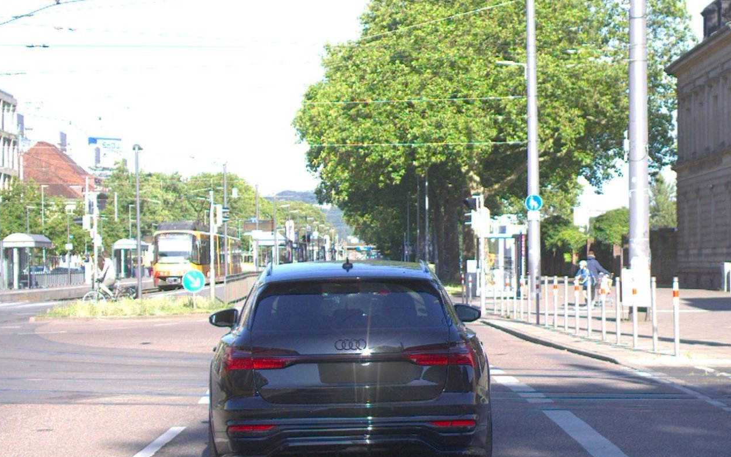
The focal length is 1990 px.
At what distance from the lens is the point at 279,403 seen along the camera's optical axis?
1207cm

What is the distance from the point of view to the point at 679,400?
1903 cm

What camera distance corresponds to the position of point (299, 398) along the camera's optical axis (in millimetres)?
12065

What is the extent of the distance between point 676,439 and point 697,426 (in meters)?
1.05

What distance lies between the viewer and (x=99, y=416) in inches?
715

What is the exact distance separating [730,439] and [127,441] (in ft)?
15.6

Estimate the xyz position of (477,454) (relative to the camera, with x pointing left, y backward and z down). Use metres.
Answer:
(-0.68, -12.08, 1.37)

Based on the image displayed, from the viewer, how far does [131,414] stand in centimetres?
1823

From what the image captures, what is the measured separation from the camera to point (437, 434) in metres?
12.1

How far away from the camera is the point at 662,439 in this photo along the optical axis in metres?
15.4

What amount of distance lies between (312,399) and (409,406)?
59cm

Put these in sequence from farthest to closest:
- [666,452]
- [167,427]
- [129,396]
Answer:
[129,396] > [167,427] > [666,452]

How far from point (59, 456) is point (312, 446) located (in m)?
3.28

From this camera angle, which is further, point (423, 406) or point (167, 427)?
point (167, 427)

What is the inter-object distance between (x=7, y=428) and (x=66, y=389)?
515 cm

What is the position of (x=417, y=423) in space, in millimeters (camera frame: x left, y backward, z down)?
(-316, -12105, 1182)

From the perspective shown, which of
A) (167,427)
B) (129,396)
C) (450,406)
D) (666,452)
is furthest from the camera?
(129,396)

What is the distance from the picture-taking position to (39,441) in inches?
634

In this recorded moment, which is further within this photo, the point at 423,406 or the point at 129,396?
the point at 129,396

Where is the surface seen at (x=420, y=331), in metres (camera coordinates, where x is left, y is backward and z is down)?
(-0.34, -12.05, 0.62)

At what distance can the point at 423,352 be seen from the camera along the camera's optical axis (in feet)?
40.0

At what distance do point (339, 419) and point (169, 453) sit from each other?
326 cm

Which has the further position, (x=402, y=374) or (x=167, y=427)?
(x=167, y=427)
